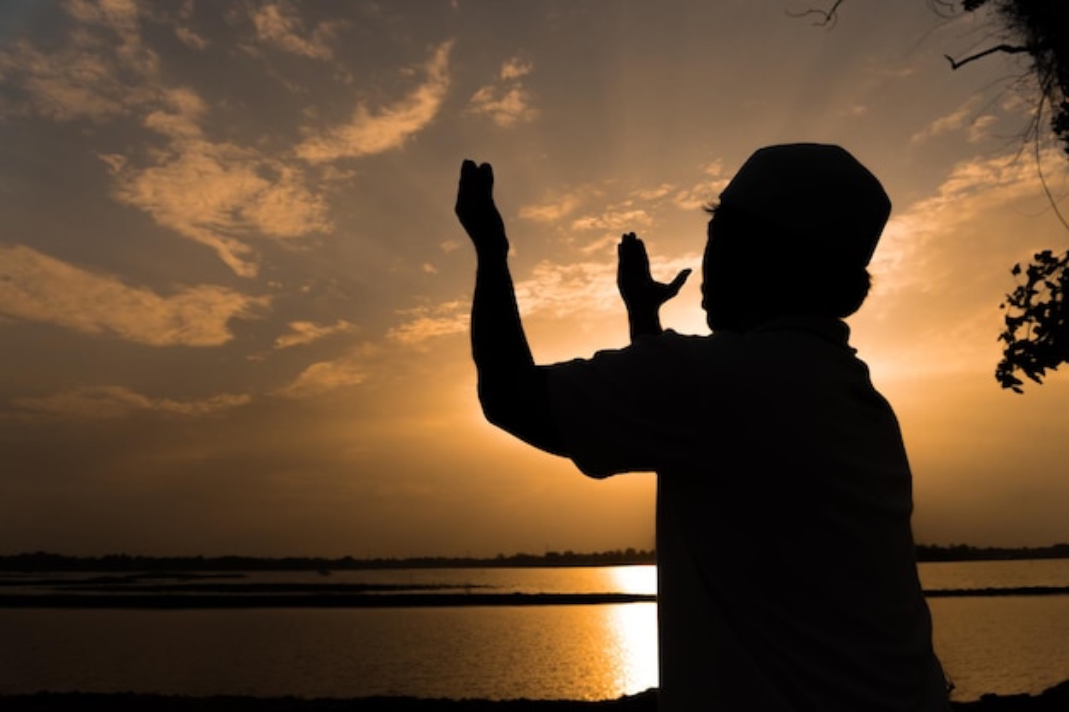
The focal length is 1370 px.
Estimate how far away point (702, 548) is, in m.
1.501
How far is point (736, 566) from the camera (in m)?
1.485
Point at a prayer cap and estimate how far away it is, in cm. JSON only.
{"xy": [813, 198], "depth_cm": 159.8}
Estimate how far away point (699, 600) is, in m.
1.492
